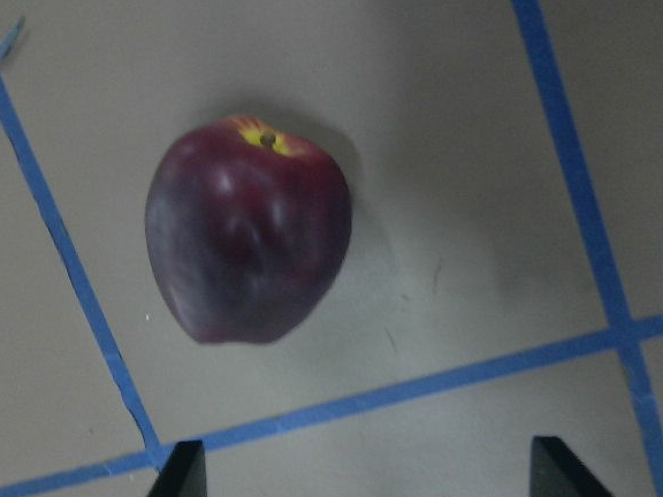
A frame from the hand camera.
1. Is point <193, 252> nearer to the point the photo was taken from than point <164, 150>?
yes
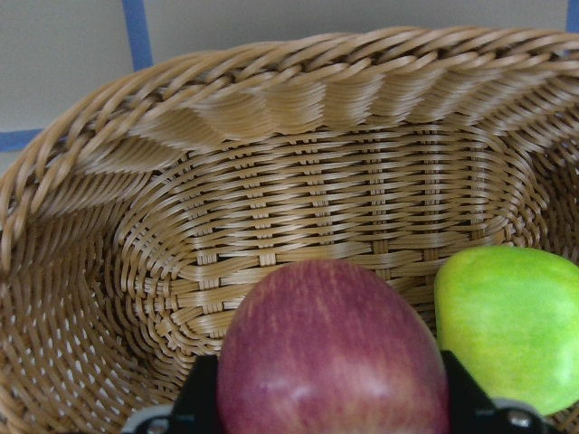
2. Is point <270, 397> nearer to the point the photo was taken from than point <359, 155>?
yes
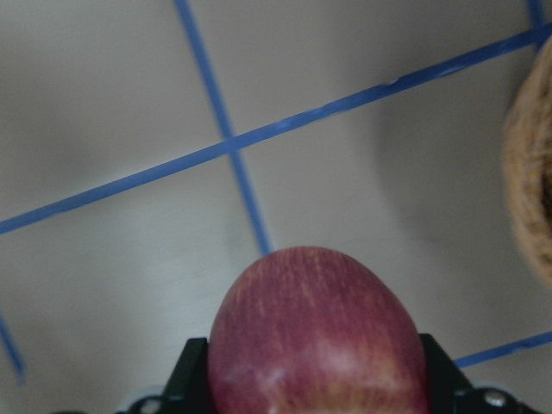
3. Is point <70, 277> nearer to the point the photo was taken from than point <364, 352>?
no
